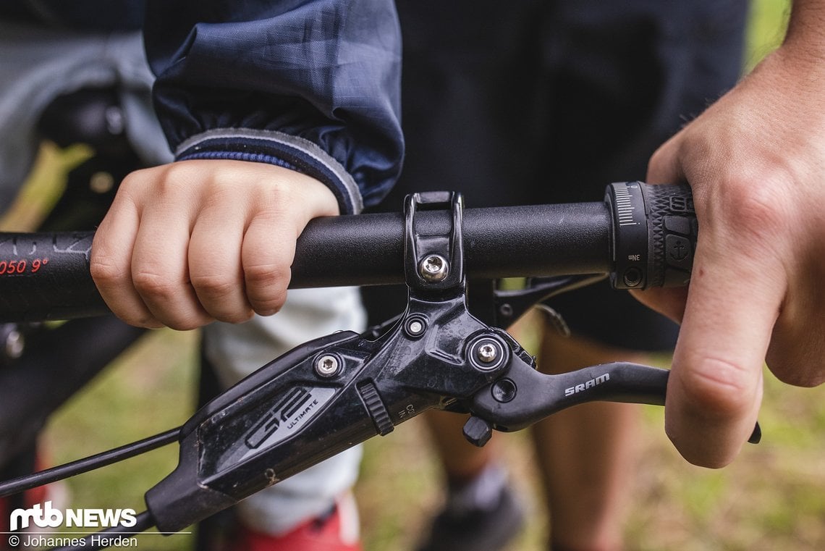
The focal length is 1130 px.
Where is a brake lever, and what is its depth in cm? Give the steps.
Pixel: (376, 387)
Edges: (145, 498), (665, 371)
Size in the image = sqrt((665 - 145)^2 + (498 - 371)^2) = 535 px
Physical size ≈ 16.4 cm
Depth = focal length * physical size / size in the image = 1130 * 16.4 / 535 = 34.6 cm
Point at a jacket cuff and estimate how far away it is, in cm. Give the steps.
Pixel: (276, 156)
Edges: (192, 136), (357, 184)
Size in the image = sqrt((357 - 192)^2 + (184 - 136)^2) = 172 px
Physical size ≈ 5.7 cm
Depth = focal length * physical size / size in the image = 1130 * 5.7 / 172 = 37.4 cm
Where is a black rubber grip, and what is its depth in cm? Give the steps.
Pixel: (652, 234)
Edges: (649, 184), (654, 286)
Size in the image = sqrt((654 - 649)^2 + (286 - 184)^2) = 102 px
Physical size ≈ 3.2 cm
Depth = focal length * physical size / size in the image = 1130 * 3.2 / 102 = 35.5 cm
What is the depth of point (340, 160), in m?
0.38
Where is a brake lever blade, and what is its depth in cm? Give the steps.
Pixel: (567, 391)
Edges: (472, 401), (758, 423)
Size in the image = sqrt((758 - 472)^2 + (423 - 401)^2) = 287 px
Physical size ≈ 8.6 cm
Depth = focal length * physical size / size in the image = 1130 * 8.6 / 287 = 33.9 cm
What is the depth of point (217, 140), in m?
0.38
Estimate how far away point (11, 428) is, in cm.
43.7
